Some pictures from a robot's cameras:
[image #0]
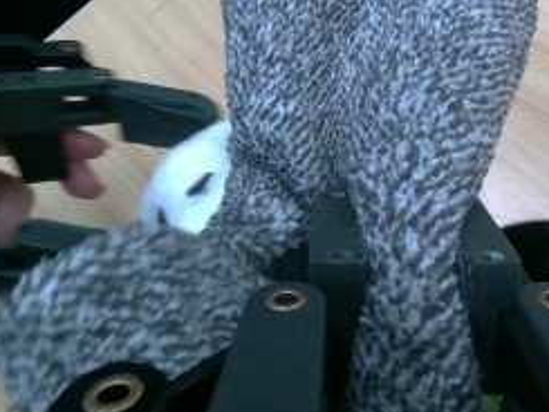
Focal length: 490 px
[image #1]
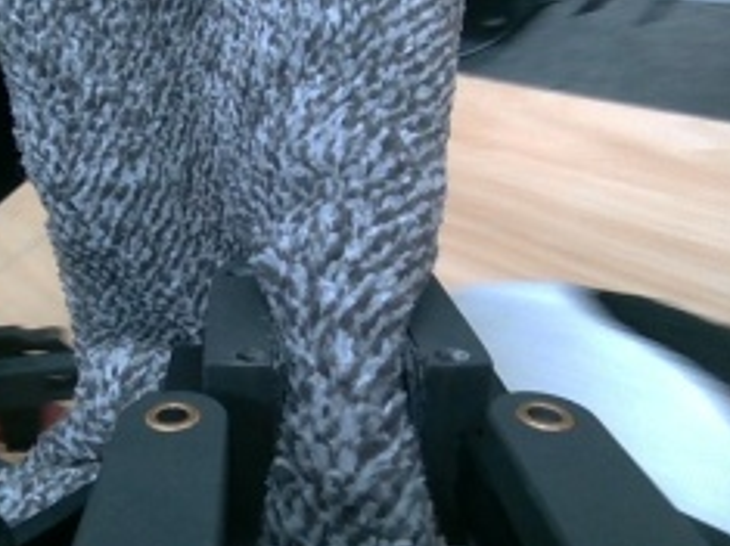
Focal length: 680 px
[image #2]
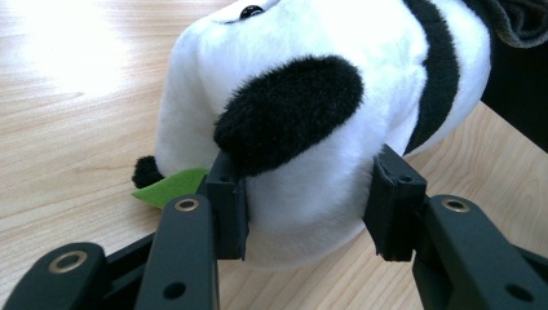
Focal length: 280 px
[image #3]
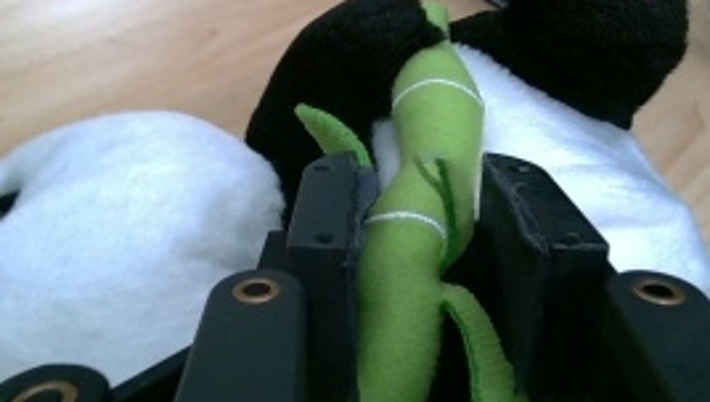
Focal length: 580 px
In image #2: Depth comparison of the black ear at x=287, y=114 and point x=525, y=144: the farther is point x=525, y=144.
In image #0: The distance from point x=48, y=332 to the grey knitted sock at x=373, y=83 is 7.2 centimetres.
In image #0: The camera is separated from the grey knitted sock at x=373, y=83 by 9.1 centimetres.
